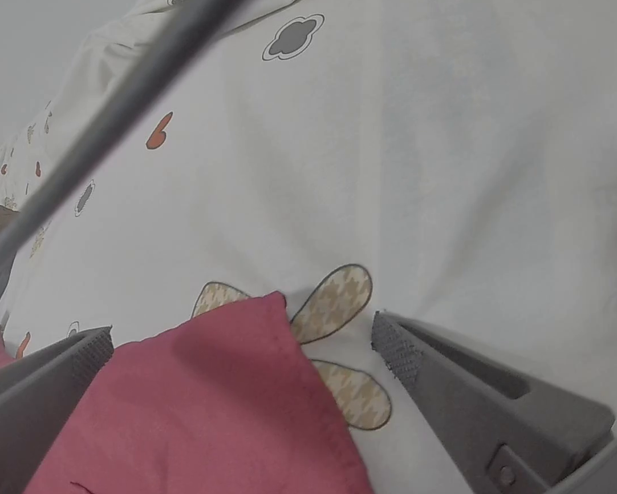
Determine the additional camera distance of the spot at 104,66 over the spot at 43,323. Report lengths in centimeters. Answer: 7.4 cm.
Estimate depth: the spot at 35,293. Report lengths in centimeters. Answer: 20.6 cm.
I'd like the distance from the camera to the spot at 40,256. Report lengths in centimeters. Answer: 23.4 cm.
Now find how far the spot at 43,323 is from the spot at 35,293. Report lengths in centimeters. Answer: 4.0 cm.
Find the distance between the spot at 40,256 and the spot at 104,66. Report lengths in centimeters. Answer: 24.7 cm.
